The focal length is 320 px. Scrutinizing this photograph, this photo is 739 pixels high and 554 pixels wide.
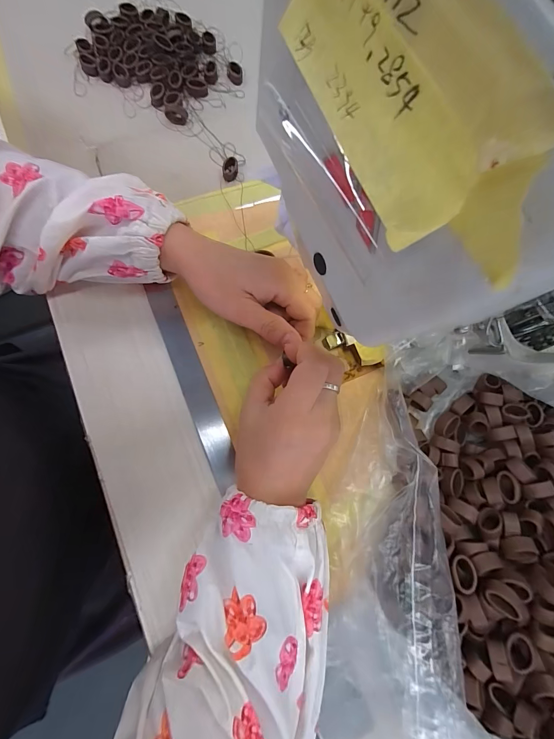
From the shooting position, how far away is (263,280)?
0.229m

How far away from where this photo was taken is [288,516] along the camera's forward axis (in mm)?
209

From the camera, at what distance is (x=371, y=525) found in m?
0.237

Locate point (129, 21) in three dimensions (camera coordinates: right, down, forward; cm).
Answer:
(-15.7, -37.0, 30.9)

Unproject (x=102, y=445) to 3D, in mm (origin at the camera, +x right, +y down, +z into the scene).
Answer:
(-136, 57, 256)

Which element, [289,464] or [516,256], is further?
[289,464]

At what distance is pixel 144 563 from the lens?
0.810 feet

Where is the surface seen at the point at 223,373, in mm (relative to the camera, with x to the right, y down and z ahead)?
(-46, 1, 270)

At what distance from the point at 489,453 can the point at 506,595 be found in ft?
0.299

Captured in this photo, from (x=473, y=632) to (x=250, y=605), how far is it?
6.23 inches

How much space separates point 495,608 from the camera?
22.3 cm

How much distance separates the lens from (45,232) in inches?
8.09

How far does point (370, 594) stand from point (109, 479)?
0.202 m

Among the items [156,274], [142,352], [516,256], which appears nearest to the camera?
[516,256]

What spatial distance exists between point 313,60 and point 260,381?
0.180 m

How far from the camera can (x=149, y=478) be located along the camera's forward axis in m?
0.258

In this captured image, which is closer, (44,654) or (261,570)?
(261,570)

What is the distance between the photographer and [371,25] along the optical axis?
0.219ft

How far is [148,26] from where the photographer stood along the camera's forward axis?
0.312 metres

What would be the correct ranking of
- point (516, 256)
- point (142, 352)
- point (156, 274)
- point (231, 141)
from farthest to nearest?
point (231, 141)
point (142, 352)
point (156, 274)
point (516, 256)

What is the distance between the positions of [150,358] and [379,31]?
25.4 centimetres

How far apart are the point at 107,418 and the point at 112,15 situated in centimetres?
41.2

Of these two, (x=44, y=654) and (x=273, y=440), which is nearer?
(x=273, y=440)
